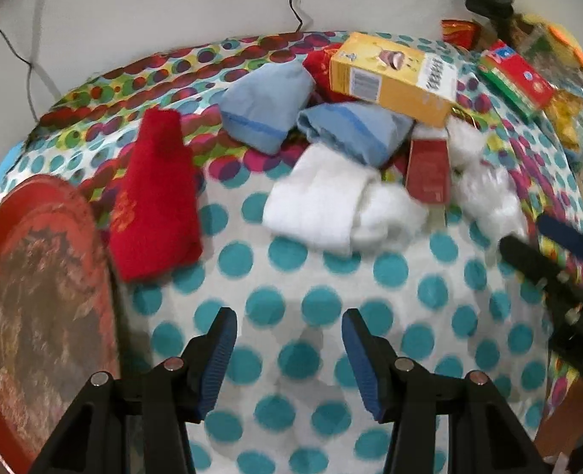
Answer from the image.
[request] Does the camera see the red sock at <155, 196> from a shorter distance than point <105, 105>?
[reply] yes
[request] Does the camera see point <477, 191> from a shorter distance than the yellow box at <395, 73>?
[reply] no
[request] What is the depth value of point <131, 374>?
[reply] Maybe 13.2 cm.
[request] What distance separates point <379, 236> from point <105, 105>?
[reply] Best guess: 33.0 cm.
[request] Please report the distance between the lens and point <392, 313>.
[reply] About 14.5 cm from the camera.
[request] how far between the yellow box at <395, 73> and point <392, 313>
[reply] That's roughly 14.6 cm.
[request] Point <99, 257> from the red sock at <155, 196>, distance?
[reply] Roughly 5.3 cm.
